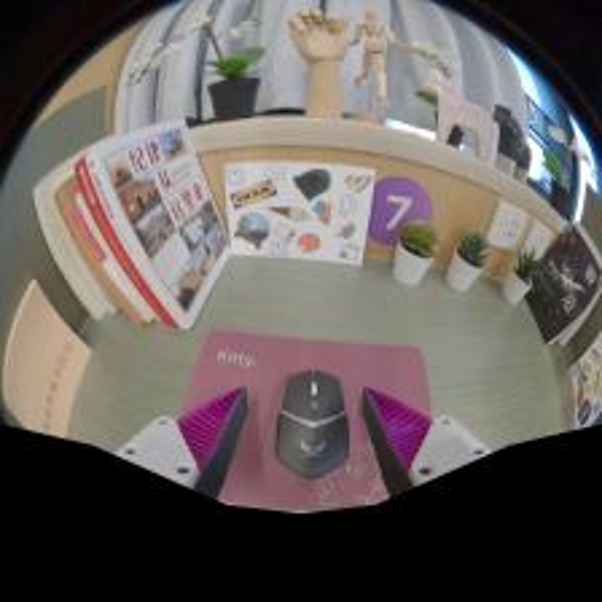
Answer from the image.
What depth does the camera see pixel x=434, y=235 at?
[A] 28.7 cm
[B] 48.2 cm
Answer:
[A]
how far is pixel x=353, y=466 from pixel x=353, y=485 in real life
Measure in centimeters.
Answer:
2.0 cm
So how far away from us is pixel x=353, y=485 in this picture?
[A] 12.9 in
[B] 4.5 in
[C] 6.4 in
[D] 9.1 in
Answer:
[C]
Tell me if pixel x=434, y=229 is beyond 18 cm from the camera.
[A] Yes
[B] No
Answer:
[A]
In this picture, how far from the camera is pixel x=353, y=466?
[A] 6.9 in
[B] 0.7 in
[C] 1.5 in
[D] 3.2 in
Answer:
[A]
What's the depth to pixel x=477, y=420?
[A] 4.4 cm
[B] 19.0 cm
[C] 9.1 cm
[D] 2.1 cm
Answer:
[B]
